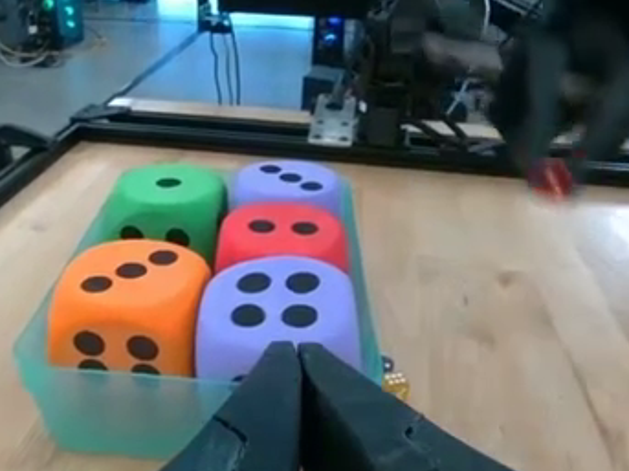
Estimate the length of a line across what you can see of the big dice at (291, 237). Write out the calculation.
True span ≈ 8.0 cm
Edges: (219, 236), (347, 238)
Span in pixels = √((347 − 219)² + (238 − 236)²) = 128 px
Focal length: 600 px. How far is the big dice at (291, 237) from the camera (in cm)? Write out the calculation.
Distance from the camera = focal length × true span / span in pixels = 600 × 8.0 / 128 = 37.5 cm
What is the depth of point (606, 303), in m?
0.453
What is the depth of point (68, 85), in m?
3.883
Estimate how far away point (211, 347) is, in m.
0.282
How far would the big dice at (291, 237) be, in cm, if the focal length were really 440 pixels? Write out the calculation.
Distance from the camera = focal length × true span / span in pixels = 440 × 8.0 / 128 = 27.5 cm
